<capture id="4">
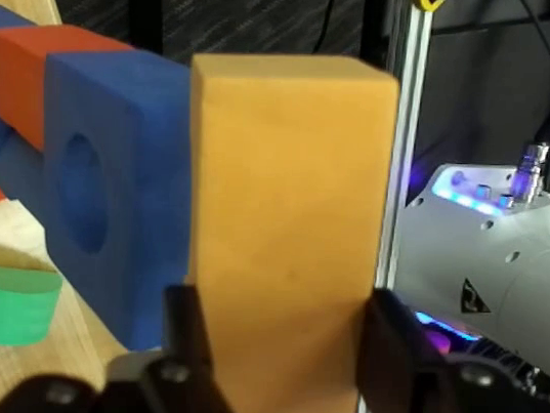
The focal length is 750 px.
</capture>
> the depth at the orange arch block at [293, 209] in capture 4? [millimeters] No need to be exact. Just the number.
163
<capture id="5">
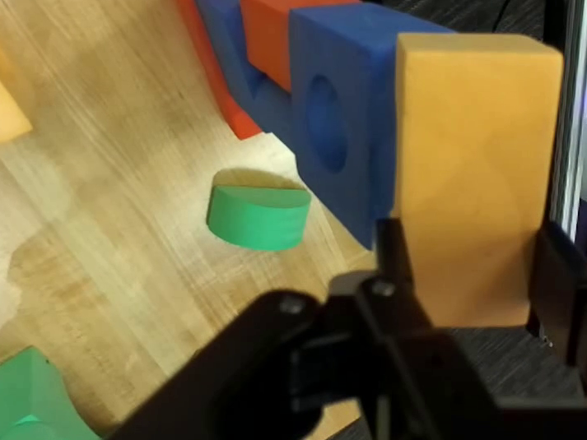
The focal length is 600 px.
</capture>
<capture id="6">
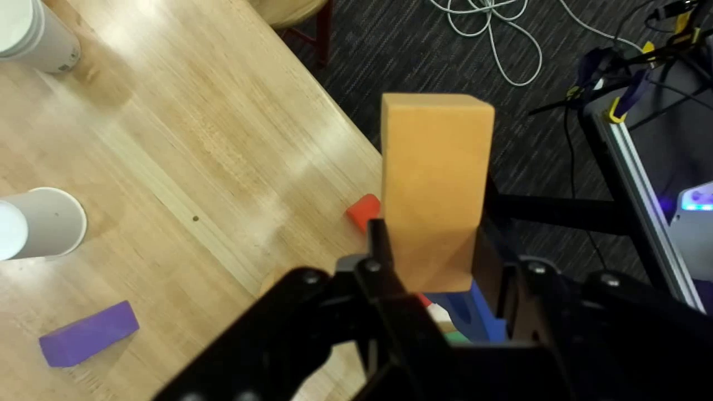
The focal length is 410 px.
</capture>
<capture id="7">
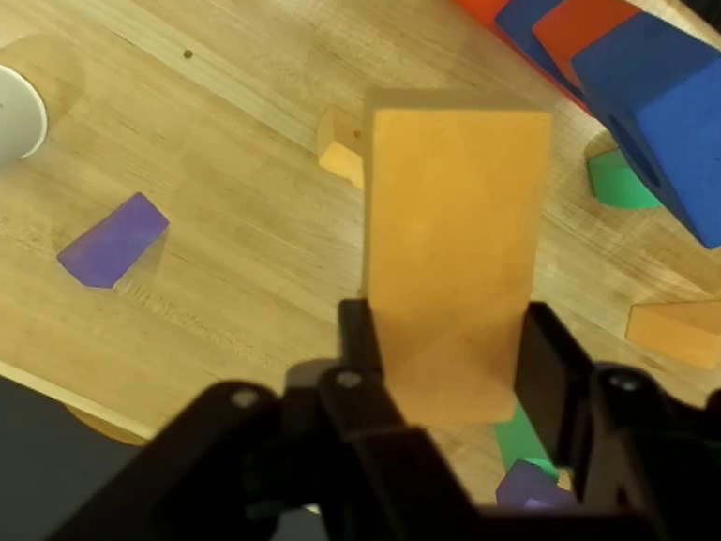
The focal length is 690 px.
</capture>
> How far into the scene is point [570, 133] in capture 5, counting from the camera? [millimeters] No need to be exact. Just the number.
719
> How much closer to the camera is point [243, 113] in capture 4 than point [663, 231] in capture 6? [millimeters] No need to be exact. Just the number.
546
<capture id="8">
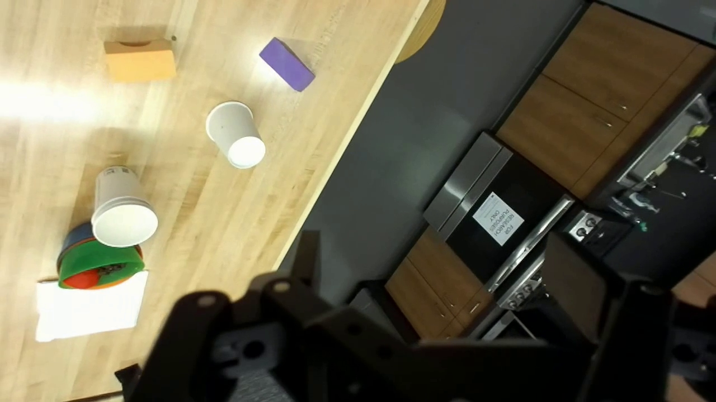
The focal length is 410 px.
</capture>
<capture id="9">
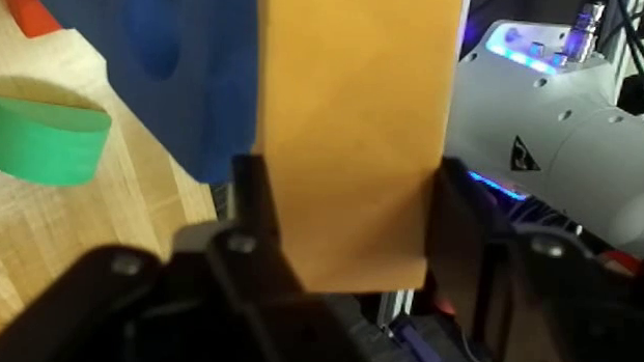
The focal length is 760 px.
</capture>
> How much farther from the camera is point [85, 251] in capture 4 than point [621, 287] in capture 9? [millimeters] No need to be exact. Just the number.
109
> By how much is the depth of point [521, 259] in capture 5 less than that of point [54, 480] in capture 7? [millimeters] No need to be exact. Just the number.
1919
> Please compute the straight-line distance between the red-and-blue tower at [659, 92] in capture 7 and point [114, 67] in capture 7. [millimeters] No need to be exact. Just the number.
392
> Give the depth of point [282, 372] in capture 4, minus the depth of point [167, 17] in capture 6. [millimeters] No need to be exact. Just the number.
-312
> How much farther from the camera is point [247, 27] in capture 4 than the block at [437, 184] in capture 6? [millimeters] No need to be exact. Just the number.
1528
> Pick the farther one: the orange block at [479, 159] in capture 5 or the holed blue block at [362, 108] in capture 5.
holed blue block
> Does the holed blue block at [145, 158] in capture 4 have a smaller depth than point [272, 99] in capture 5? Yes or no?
Yes.
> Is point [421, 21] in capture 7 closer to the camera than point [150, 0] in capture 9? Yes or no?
No.
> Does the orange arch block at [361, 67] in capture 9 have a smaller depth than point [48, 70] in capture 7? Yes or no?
Yes.
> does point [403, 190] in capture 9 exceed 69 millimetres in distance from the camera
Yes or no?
Yes.
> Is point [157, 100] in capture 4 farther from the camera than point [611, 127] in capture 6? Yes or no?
No.
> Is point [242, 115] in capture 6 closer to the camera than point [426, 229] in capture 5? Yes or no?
No.
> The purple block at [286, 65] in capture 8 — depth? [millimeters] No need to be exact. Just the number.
632
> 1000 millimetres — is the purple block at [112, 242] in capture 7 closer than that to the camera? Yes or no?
Yes.
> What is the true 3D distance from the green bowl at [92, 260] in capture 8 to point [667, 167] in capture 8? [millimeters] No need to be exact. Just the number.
2669
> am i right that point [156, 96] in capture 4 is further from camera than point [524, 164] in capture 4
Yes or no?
No.
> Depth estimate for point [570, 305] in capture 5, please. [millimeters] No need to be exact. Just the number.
132
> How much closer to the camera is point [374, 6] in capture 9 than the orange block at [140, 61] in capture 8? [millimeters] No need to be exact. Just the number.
366
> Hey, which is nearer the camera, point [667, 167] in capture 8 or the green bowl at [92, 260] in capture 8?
green bowl at [92, 260] in capture 8
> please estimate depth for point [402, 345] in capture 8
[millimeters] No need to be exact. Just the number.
86
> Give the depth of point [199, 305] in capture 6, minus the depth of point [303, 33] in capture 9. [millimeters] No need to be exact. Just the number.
357
